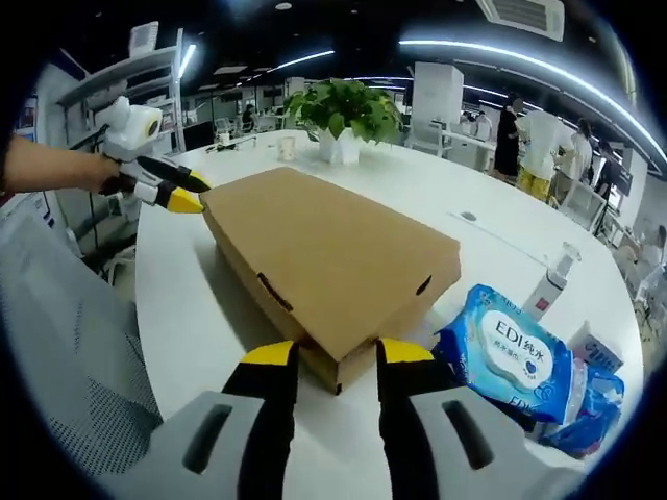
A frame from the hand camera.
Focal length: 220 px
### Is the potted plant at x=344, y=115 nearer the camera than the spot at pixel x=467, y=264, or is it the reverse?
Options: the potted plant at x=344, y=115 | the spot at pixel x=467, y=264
the spot at pixel x=467, y=264

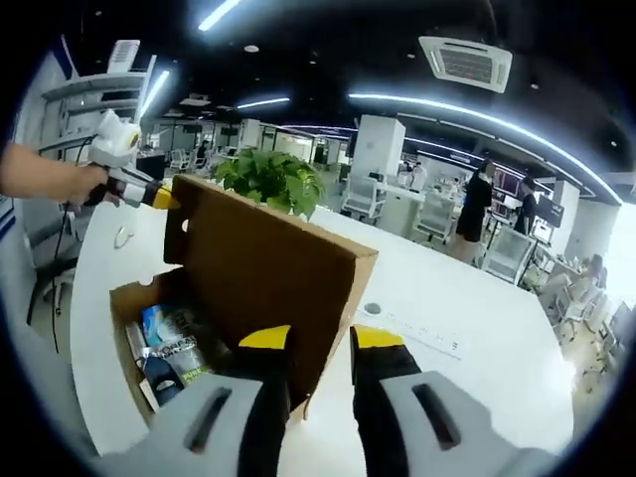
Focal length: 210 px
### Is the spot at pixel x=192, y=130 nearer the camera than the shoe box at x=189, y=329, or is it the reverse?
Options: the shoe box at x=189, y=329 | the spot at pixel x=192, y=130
the shoe box at x=189, y=329

